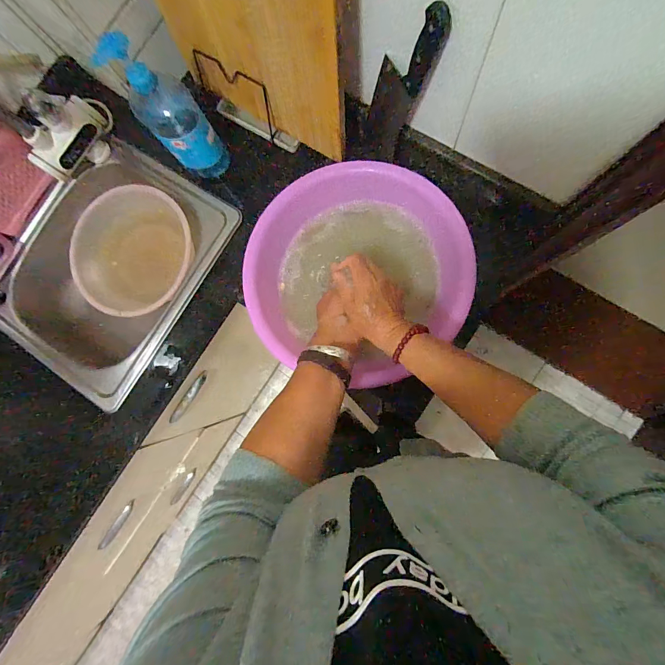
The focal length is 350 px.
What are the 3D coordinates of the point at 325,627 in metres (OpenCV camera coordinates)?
(-0.003, 0.142, 0.167)

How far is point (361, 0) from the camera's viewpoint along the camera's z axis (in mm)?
428

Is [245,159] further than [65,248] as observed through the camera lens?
No

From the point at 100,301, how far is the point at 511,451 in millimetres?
821

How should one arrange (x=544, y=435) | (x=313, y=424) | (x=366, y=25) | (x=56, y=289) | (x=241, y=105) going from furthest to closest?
(x=56, y=289), (x=241, y=105), (x=366, y=25), (x=313, y=424), (x=544, y=435)

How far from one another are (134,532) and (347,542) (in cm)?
90.5

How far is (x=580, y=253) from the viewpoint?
0.507m

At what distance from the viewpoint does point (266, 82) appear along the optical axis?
0.530 metres

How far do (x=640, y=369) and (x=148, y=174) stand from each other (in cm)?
87.5

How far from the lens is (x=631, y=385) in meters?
0.459

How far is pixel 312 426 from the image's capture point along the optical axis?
356mm

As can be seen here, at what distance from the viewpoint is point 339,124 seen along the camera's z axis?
1.721 feet

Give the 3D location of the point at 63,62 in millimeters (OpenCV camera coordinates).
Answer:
(-498, -500, 642)

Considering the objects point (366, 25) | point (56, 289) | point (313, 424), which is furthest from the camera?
point (56, 289)

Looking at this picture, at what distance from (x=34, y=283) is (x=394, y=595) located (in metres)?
0.867

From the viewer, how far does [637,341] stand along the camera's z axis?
45.5 centimetres

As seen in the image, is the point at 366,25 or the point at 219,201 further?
the point at 219,201

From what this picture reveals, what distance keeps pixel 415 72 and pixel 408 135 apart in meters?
0.133

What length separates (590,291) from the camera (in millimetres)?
503

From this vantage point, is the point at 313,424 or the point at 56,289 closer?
the point at 313,424

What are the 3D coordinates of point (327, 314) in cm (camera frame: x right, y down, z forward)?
(-0.7, -2.3, 44.8)

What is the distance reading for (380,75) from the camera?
1.640ft

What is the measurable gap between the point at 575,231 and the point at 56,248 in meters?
0.979
